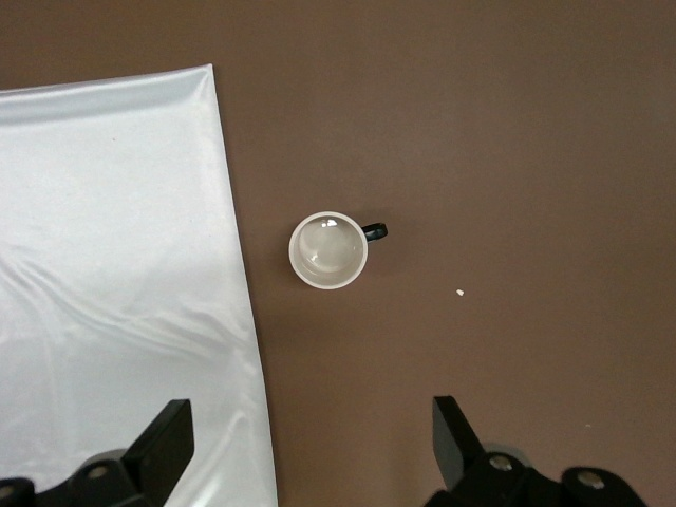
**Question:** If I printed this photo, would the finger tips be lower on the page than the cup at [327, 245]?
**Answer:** Yes.

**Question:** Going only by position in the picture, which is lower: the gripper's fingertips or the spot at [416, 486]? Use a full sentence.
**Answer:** The spot at [416, 486] is lower in the picture.

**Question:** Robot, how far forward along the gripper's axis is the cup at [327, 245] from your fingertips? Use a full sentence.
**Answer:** To be level with the cup at [327, 245], the gripper must still advance 414 mm.

